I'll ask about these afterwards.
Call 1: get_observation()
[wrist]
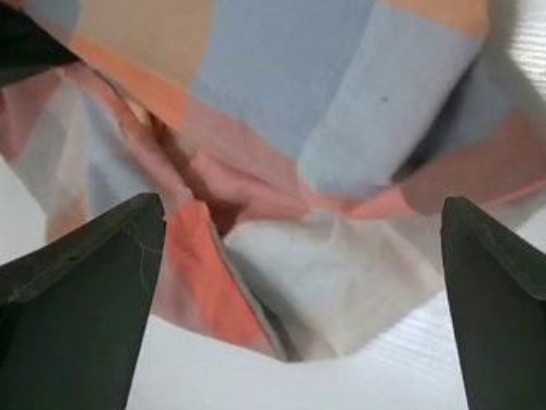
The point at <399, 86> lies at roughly 30.0cm from the camera.
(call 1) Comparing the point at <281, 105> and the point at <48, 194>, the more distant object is the point at <48, 194>.
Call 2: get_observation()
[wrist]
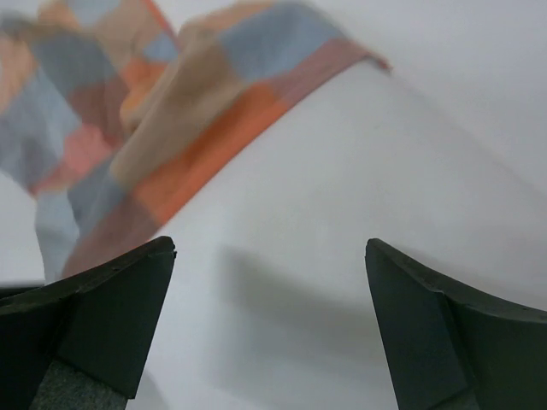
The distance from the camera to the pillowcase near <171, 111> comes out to 19.4cm.
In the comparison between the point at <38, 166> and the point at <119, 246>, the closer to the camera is the point at <119, 246>.
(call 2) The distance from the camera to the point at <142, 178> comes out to 20.0cm.
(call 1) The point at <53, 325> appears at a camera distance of 9.6cm.
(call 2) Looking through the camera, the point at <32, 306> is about 7.3cm away.
